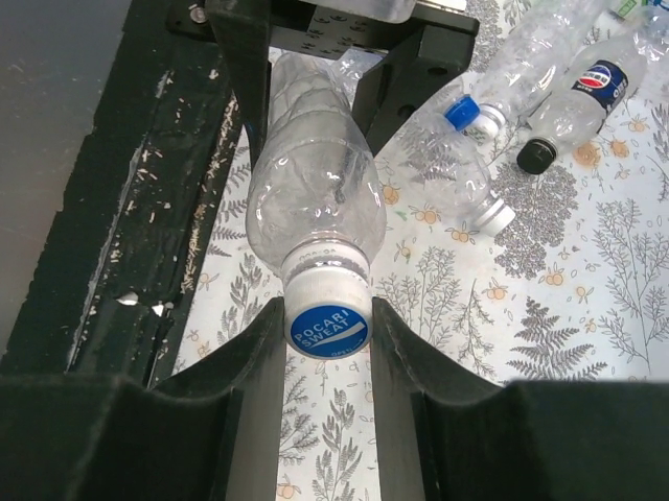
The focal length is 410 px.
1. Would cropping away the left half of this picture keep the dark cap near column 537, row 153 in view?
Yes
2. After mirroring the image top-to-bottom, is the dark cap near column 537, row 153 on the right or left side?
Right
